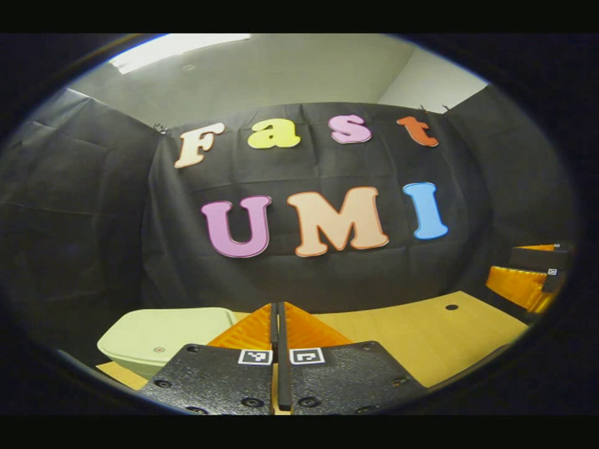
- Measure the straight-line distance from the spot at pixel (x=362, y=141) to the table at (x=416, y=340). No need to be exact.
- 35 inches
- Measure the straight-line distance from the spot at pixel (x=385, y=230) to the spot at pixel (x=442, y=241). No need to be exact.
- 11 inches
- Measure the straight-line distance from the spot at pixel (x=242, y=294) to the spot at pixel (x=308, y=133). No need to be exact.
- 35 inches
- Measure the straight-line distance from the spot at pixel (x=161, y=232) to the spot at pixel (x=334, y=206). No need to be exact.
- 32 inches
